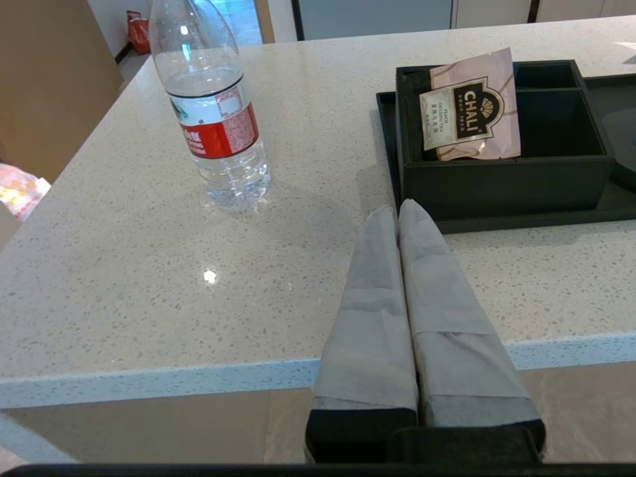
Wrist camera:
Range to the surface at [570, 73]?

Approximately 15in

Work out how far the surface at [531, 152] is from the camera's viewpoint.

Approximately 15in

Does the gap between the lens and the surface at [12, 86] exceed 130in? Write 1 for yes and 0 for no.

0

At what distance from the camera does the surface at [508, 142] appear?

Approximately 13in

